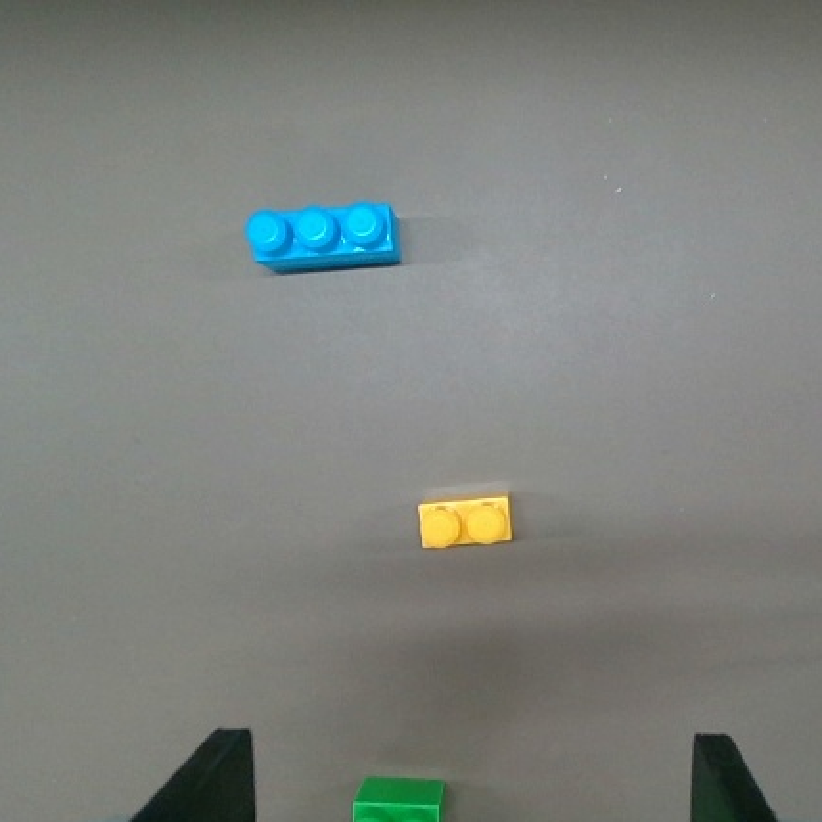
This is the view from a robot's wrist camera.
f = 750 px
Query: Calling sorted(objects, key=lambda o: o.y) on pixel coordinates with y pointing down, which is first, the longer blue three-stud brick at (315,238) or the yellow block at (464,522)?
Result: the longer blue three-stud brick
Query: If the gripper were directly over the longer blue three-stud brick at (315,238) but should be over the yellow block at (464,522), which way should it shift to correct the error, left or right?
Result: right
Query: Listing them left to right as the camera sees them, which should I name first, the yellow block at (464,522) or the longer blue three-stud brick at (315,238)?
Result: the longer blue three-stud brick
